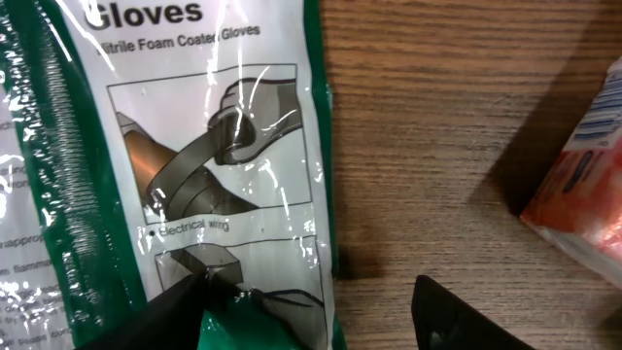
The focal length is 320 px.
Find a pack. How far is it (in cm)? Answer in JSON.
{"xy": [169, 92], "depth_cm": 9.0}
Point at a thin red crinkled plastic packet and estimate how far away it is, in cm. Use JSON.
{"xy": [573, 210], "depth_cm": 8.8}
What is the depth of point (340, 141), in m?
0.099
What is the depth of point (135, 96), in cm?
8.9
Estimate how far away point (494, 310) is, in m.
0.113
